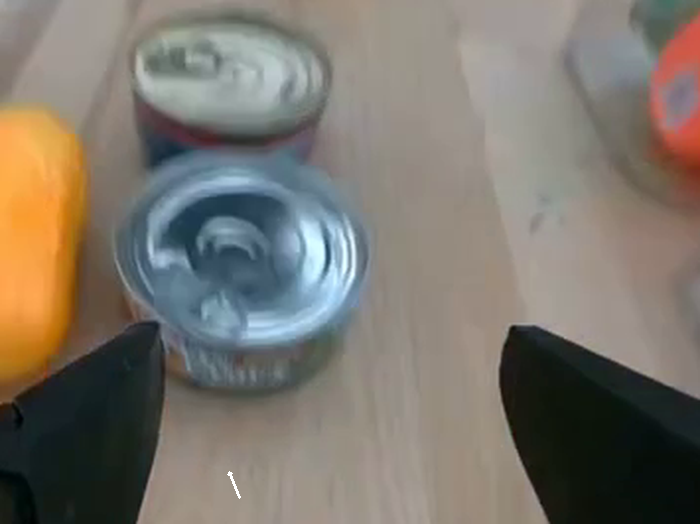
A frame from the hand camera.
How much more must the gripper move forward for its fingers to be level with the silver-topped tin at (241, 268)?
Roughly 9.5 centimetres

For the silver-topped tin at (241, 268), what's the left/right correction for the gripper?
Left: 1.9 centimetres

